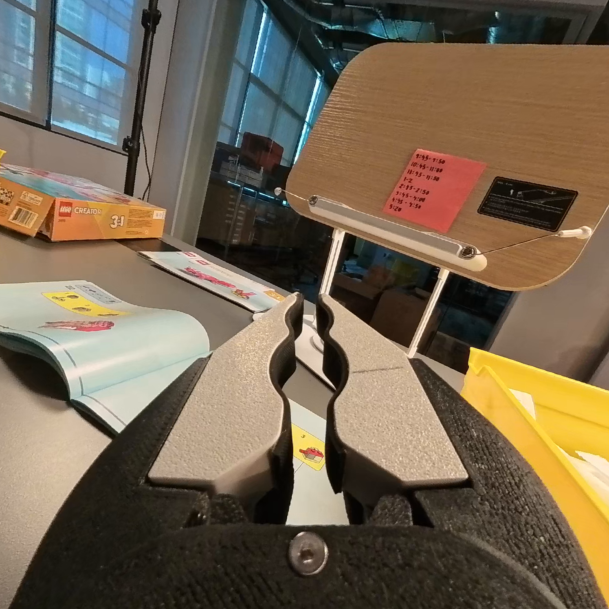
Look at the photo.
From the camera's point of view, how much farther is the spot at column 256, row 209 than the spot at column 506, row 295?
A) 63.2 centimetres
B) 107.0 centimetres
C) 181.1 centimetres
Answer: A
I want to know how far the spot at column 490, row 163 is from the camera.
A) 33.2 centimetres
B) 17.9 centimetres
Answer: A
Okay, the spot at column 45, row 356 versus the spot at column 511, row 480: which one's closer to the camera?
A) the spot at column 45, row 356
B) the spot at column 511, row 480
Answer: B
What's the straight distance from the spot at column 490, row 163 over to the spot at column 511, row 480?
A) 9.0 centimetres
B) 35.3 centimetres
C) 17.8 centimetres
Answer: B
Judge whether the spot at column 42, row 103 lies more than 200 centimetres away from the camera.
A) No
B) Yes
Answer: B
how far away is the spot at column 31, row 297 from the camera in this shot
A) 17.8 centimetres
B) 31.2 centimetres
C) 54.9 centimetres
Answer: B
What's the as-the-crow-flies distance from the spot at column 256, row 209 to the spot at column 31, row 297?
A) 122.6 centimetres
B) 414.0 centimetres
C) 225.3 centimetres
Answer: B
